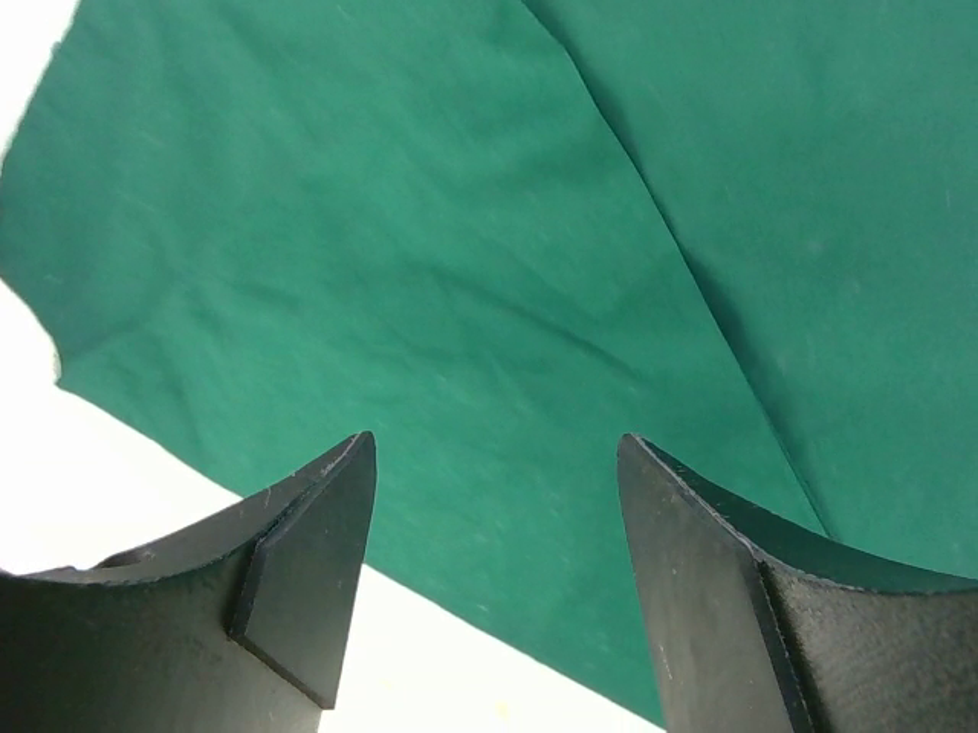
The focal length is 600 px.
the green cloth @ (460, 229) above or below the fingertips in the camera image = Above
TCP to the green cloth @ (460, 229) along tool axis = 13.6 cm
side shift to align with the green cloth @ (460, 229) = Left by 1.7 cm
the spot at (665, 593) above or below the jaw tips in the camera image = Below
